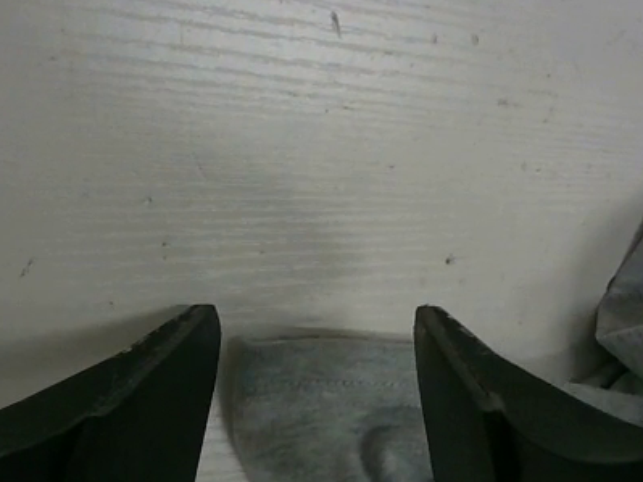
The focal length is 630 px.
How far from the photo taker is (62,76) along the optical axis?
0.131 metres

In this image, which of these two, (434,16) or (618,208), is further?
(618,208)

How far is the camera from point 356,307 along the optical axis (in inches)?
6.70

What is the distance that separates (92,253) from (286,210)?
47 mm

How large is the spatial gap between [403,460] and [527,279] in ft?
0.224

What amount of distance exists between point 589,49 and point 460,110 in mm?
53

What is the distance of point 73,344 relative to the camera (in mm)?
140

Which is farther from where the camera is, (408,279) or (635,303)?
(635,303)

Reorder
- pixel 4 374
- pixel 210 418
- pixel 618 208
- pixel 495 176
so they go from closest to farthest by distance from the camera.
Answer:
pixel 4 374, pixel 210 418, pixel 495 176, pixel 618 208

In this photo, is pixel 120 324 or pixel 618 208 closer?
pixel 120 324

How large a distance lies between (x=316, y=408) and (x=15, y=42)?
112 mm

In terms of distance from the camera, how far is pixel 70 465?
69mm

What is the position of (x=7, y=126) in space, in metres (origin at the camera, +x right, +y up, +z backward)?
(-0.064, 0.023, -0.128)

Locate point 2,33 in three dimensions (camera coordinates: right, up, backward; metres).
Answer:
(-0.063, 0.041, -0.126)

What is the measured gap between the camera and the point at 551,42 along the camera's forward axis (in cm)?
18.6

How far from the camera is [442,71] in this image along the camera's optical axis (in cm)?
17.1

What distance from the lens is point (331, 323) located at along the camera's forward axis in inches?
6.60

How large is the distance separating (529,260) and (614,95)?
0.200ft

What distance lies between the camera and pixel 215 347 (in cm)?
14.8

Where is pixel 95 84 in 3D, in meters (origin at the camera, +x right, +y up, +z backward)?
(-0.048, 0.033, -0.134)

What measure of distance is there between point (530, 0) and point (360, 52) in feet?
0.193

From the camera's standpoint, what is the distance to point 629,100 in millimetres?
204

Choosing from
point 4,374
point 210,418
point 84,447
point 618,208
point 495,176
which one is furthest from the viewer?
point 618,208
